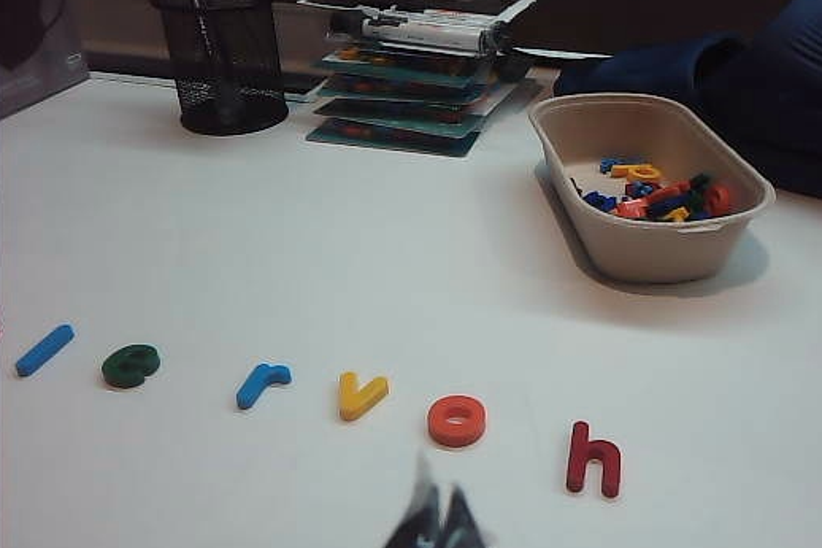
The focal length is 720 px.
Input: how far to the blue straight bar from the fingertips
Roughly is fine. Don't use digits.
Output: Thirty-two centimetres.
